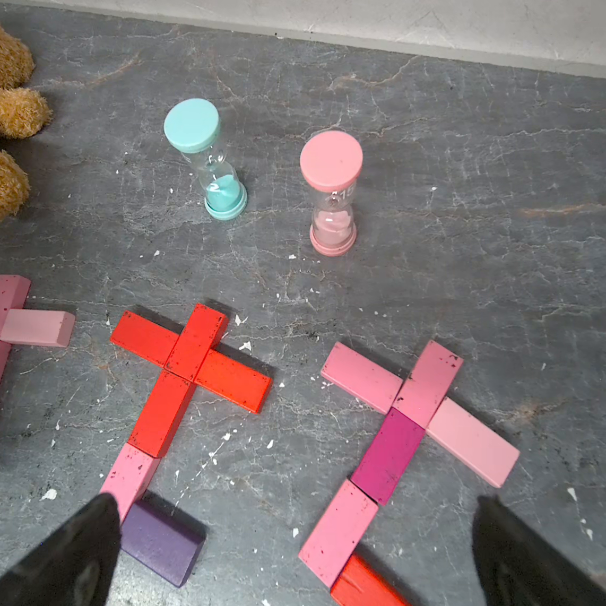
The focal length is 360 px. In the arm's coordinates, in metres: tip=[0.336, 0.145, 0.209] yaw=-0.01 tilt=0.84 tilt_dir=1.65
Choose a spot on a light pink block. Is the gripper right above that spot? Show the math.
Light pink block: pixel (349, 370)
Going straight down, the gripper lands at: (327, 477)
Offset right in the picture ≈ 0.019 m
Offset up in the picture ≈ 0.074 m
Picture right, in the arm's axes = (cos(yaw), sin(yaw)) = (cos(-0.01), sin(-0.01)) = (1.000, -0.010)
Picture up, in the arm's axes = (-sin(yaw), cos(yaw)) = (0.010, 1.000)
Move = offset right × picture right + offset up × picture up = 0.019 × (1.000, -0.010) + 0.074 × (0.010, 1.000) = (0.020, 0.074) m
Target = tip + move = (0.336, 0.145) + (0.020, 0.074) = (0.356, 0.219) m
Distance to move = √(0.020² + 0.074²) = 0.077 m
Lined up (within 0.02 m)? 0.077 ≥ 0.02, so no
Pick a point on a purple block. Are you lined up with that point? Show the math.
Purple block: pixel (378, 474)
Going straight down, the gripper lands at: (327, 477)
Offset right in the picture ≈ 0.037 m
Offset up in the picture ≈ 0.002 m
Picture right, in the arm's axes = (cos(yaw), sin(yaw)) = (cos(-0.01), sin(-0.01)) = (1.000, -0.010)
Picture up, in the arm's axes = (-sin(yaw), cos(yaw)) = (0.010, 1.000)
Move = offset right × picture right + offset up × picture up = 0.037 × (1.000, -0.010) + 0.002 × (0.010, 1.000) = (0.037, 0.002) m
Target = tip + move = (0.336, 0.145) + (0.037, 0.002) = (0.373, 0.147) m
Distance to move = √(0.037² + 0.002²) = 0.037 m
Lined up (within 0.02 m)? 0.037 ≥ 0.02, so no
